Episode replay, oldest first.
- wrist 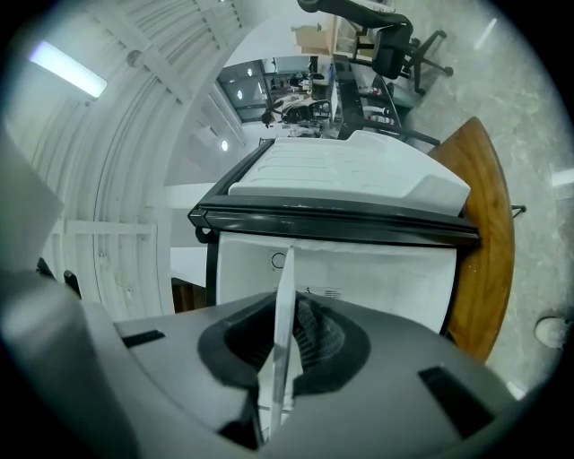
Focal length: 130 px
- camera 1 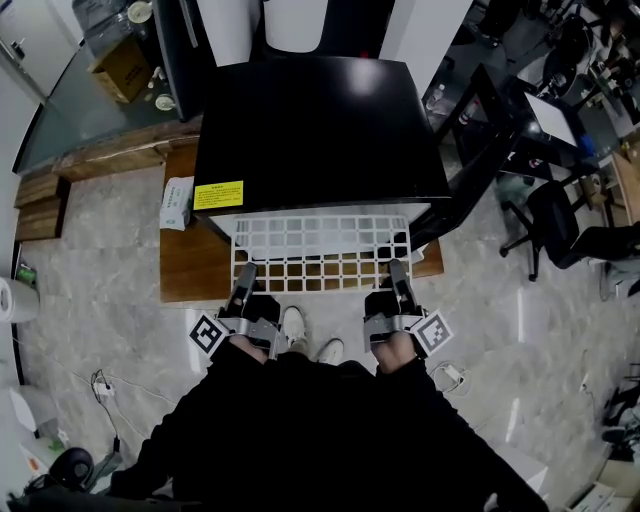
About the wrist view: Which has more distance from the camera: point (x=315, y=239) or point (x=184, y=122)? Point (x=184, y=122) lies farther out.
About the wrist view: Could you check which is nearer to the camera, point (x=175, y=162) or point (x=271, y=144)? It's point (x=271, y=144).
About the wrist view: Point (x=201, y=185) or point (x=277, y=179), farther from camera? Point (x=201, y=185) is farther.
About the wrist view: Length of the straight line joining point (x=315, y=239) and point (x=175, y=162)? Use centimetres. ~204.6 centimetres
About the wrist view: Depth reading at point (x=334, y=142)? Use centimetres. About 35.2 centimetres.
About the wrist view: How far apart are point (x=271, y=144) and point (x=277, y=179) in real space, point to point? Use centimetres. I get 24.7 centimetres.
